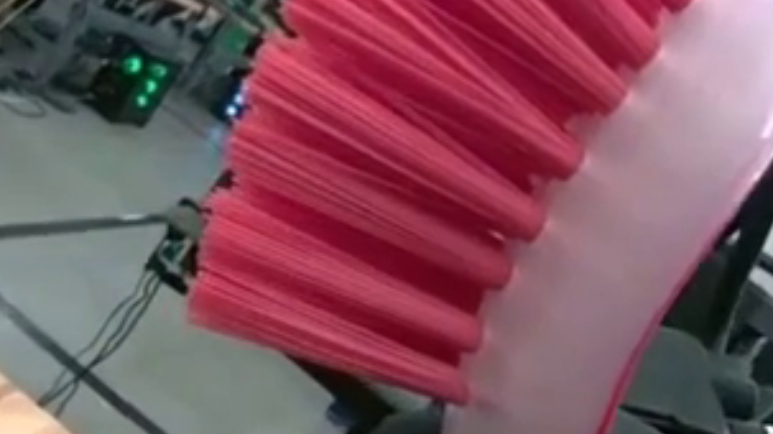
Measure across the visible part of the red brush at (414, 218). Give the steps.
Real size: about 4.1 cm
Edges: (231, 155), (665, 305)
Size in pixels = sqrt((665 - 231)^2 + (305 - 155)^2) = 459 px
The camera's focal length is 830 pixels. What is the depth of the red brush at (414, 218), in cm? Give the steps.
Distance = focal length * real size / size in pixels = 830 * 4.1 / 459 = 7.4 cm
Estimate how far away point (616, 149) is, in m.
0.07
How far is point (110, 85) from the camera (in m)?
4.58
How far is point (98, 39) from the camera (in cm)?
448.2
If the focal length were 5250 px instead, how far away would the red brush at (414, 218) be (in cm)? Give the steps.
Distance = focal length * real size / size in pixels = 5250 * 4.1 / 459 = 46.9 cm
